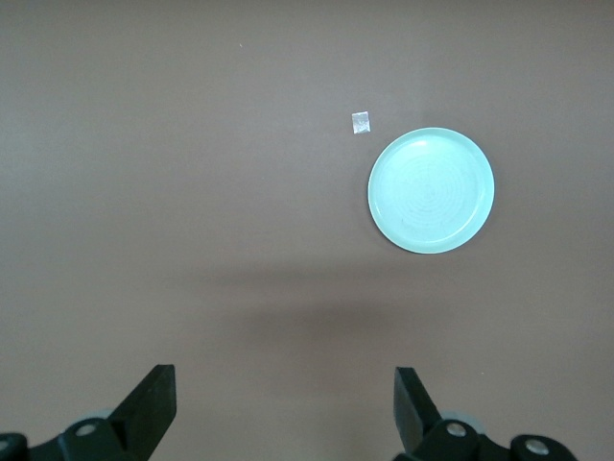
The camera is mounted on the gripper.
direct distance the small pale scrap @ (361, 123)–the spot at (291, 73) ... 0.126 m
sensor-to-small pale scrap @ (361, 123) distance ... 0.551 m
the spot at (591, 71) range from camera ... 0.528 m
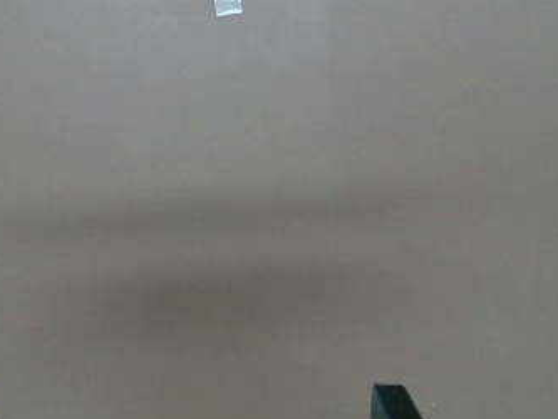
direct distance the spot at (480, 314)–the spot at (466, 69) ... 0.235 m
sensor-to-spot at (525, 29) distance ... 0.599 m
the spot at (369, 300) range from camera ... 0.639 m
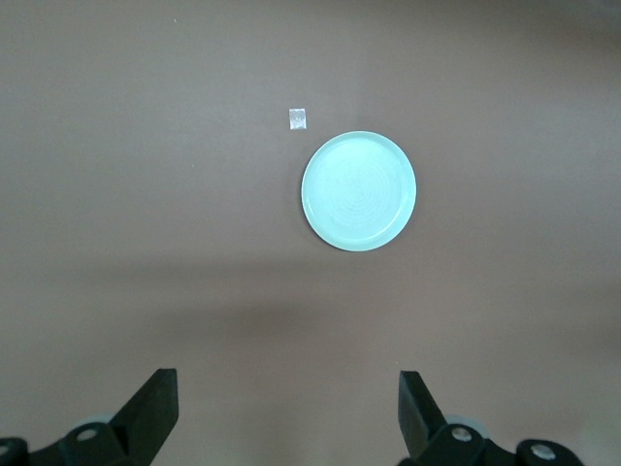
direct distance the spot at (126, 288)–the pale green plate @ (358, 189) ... 0.379 m
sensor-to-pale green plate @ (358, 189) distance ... 0.594 m
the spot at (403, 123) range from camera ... 0.593 m
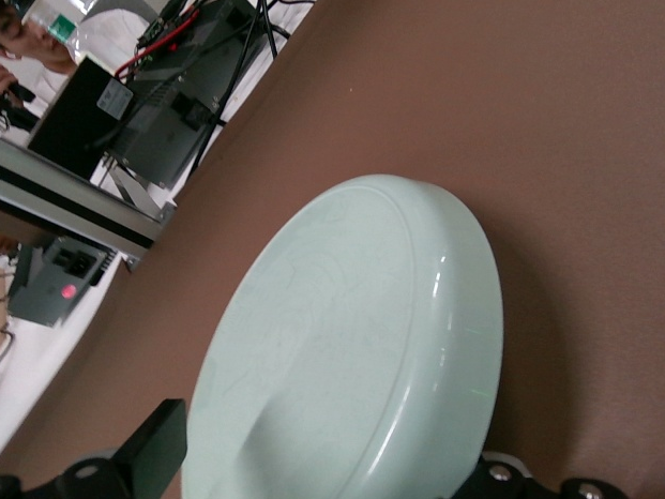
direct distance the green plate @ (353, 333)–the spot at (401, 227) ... 0.037 m
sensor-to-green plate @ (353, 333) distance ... 0.128 m
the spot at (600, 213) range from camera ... 0.154 m
